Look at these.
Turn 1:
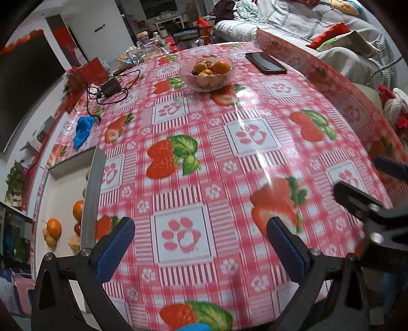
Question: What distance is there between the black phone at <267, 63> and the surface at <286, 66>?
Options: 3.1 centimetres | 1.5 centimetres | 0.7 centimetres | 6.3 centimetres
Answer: 6.3 centimetres

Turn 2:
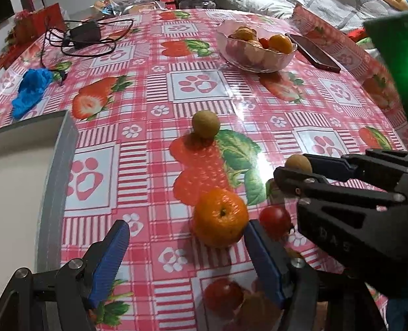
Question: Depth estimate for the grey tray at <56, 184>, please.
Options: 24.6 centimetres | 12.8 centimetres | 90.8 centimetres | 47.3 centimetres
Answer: 12.8 centimetres

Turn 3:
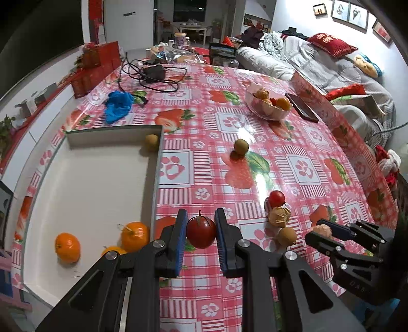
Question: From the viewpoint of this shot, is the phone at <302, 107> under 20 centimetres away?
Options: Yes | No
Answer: No

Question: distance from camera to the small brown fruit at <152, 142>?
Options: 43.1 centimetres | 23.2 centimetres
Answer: 23.2 centimetres

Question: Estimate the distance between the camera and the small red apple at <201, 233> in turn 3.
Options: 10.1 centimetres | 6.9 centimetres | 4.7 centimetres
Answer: 10.1 centimetres

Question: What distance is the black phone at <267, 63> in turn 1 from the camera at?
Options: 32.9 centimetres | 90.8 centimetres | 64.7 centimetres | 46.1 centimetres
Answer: 32.9 centimetres

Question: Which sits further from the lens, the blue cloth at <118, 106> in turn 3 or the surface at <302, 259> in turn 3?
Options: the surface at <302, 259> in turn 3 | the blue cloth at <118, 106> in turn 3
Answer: the blue cloth at <118, 106> in turn 3

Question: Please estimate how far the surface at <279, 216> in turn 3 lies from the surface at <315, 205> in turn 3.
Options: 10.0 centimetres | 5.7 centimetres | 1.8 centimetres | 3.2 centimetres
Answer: 10.0 centimetres

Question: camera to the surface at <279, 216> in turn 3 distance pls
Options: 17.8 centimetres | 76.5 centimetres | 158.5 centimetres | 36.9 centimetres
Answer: 17.8 centimetres

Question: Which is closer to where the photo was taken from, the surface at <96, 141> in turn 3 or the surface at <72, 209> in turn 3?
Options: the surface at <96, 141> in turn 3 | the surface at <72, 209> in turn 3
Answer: the surface at <72, 209> in turn 3

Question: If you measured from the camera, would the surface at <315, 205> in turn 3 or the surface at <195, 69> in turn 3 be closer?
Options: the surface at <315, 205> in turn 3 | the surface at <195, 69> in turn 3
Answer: the surface at <315, 205> in turn 3

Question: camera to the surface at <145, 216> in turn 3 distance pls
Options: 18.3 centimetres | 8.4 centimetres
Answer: 18.3 centimetres

